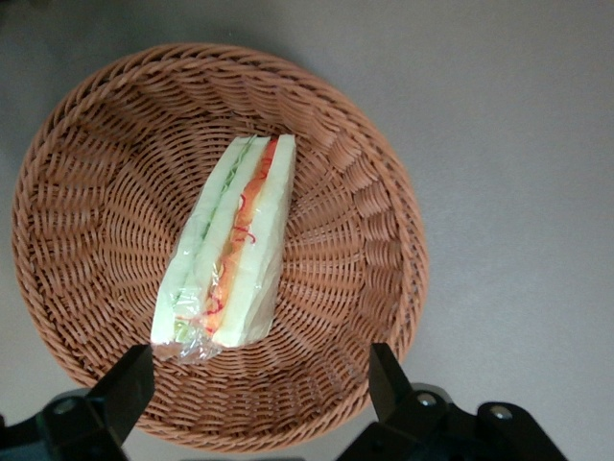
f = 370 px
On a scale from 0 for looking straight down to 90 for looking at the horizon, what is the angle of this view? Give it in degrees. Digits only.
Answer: 13
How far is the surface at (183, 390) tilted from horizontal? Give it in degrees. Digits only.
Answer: 53
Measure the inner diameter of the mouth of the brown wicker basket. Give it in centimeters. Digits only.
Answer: 27.2
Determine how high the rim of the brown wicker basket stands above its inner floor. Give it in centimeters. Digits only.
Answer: 4.7
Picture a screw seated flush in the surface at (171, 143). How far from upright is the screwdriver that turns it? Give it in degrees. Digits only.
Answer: 6
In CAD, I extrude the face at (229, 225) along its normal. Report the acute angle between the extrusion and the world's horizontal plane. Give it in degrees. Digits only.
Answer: 40
